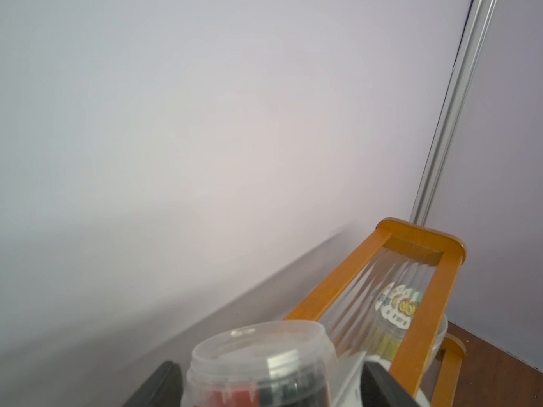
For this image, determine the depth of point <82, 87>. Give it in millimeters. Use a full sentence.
From the lens, point <82, 87> is about 165 mm away.
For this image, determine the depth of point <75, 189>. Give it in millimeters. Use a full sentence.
From the lens, point <75, 189> is about 180 mm away.
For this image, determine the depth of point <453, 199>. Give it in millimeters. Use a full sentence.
From the lens, point <453, 199> is about 610 mm away.
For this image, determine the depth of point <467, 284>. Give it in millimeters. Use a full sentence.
From the lens, point <467, 284> is about 621 mm away.
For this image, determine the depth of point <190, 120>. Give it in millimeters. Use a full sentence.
From the lens, point <190, 120> is about 220 mm away.
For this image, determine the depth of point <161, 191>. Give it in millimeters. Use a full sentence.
From the lens, point <161, 191> is about 222 mm away.
